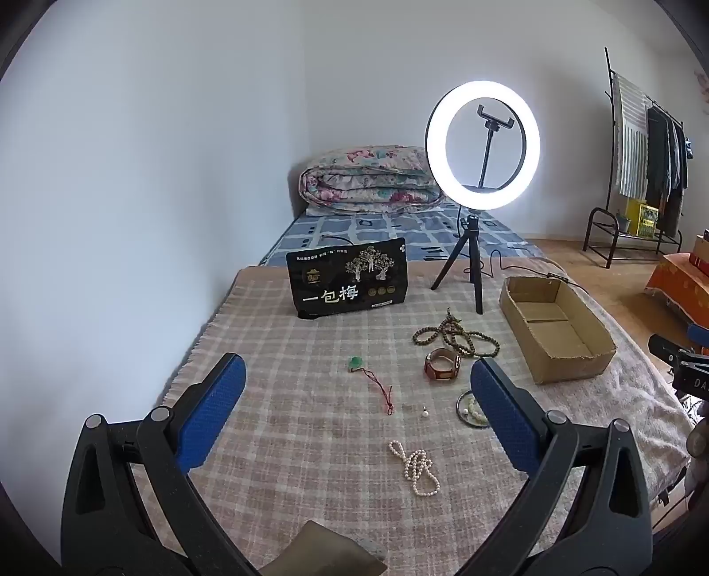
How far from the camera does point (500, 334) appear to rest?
0.471m

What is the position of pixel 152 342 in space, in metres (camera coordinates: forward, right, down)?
(0.364, -0.347, 0.108)

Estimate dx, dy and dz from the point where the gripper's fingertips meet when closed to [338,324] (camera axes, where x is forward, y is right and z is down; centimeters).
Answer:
(40.6, -3.3, 5.6)

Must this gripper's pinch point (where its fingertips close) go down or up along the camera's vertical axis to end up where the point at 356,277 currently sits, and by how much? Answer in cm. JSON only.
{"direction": "up", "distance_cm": 3.8}

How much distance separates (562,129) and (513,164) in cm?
59.2

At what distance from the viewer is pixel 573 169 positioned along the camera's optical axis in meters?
1.526

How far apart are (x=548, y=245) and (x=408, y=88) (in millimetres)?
1536

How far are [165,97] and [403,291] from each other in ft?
2.093

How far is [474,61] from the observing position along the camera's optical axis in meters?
1.264

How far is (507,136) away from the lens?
1.513 meters

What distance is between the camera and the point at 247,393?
14.90 inches

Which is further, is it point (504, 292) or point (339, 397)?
point (504, 292)

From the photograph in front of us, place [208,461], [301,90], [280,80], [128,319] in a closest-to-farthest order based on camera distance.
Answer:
[208,461] → [128,319] → [280,80] → [301,90]

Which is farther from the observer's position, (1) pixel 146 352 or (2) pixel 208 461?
(1) pixel 146 352

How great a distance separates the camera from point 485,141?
5.087ft

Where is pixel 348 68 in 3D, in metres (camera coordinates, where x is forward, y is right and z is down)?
(1.346, -0.045, -1.328)

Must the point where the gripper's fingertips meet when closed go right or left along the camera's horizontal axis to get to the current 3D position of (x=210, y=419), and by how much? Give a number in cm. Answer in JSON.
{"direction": "left", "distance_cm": 4.9}

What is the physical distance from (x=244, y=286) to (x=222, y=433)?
1.429ft

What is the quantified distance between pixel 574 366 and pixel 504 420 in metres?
0.385

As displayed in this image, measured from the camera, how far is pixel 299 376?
1.363 ft

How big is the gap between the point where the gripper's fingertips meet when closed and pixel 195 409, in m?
0.080

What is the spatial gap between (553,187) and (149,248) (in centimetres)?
238.7

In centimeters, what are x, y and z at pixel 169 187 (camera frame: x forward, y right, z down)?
(41.0, -35.2, -17.5)

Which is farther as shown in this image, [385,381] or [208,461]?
[385,381]

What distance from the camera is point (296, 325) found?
53.8 centimetres

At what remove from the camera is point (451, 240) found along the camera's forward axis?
982 millimetres

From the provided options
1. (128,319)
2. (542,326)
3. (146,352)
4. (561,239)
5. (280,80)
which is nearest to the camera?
(128,319)
